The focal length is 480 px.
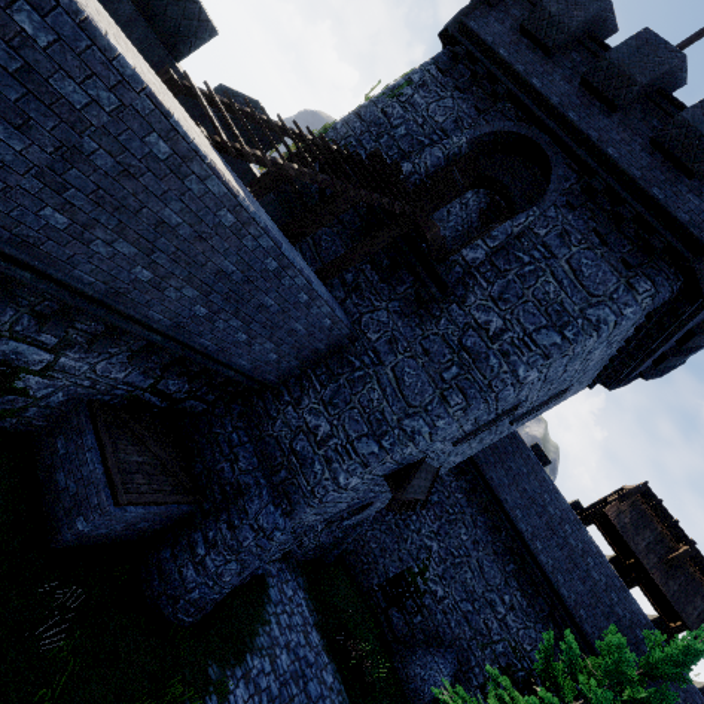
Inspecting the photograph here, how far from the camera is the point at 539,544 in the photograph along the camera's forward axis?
22.1 meters

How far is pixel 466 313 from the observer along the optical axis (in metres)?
11.9

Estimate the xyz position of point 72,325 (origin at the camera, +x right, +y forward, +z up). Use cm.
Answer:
(-465, 779, 45)

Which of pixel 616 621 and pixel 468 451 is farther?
pixel 616 621

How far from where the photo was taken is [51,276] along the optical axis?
6076 millimetres

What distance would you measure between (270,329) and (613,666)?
13895 millimetres

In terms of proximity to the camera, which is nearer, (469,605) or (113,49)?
(113,49)

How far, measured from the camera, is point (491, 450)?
23.7 metres

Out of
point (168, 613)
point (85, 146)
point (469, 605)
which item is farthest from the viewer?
point (469, 605)

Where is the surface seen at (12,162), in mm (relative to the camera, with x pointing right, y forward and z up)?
(-3461, 4709, 1930)

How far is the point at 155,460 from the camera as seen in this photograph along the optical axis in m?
10.8

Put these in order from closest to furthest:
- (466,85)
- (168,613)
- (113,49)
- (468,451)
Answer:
(113,49) < (168,613) < (466,85) < (468,451)

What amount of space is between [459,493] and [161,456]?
16.9 metres

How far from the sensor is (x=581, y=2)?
12.3m

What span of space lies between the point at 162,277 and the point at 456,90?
1112 centimetres

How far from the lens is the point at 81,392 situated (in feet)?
31.1

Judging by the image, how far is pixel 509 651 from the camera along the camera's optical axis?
21741 mm

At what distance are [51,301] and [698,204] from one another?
1302 cm

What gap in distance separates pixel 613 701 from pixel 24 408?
677 inches

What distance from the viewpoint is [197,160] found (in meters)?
5.74

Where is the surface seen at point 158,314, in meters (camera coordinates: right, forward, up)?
(-3.23, 7.83, 0.63)

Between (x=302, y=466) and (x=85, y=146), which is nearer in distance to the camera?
(x=85, y=146)

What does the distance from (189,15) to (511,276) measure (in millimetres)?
8746
